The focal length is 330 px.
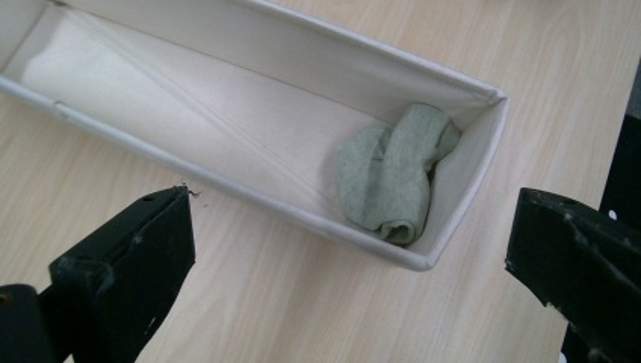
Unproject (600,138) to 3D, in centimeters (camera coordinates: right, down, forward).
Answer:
(22.5, -3.5, 26.1)

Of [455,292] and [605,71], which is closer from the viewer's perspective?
[455,292]

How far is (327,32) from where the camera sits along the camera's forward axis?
0.601ft

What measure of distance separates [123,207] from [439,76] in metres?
0.26

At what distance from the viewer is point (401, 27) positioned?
29.5 cm

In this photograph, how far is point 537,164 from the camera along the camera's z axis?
260 millimetres

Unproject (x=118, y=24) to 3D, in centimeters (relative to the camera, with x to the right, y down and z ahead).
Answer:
(-18.9, -14.7, 30.5)

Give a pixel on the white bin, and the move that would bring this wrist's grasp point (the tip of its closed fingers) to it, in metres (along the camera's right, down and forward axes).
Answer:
(303, 220), offset (-0.018, 0.011, 0.046)

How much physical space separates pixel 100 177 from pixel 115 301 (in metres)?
0.27

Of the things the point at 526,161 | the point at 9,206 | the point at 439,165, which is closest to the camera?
the point at 439,165

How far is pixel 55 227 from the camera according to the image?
0.907ft

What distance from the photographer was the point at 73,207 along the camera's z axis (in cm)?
27.9

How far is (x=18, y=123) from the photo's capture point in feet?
0.98

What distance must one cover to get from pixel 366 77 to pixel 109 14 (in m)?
0.26

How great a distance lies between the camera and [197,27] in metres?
0.26

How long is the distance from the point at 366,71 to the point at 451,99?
0.05 m

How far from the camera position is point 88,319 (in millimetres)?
57

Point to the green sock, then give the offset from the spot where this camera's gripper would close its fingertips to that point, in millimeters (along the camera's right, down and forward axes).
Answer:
(393,174), offset (36, -12, 93)

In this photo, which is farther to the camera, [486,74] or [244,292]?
[486,74]
